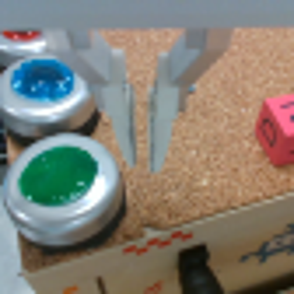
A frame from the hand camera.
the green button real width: 39 millimeters
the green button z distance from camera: 205 millimeters
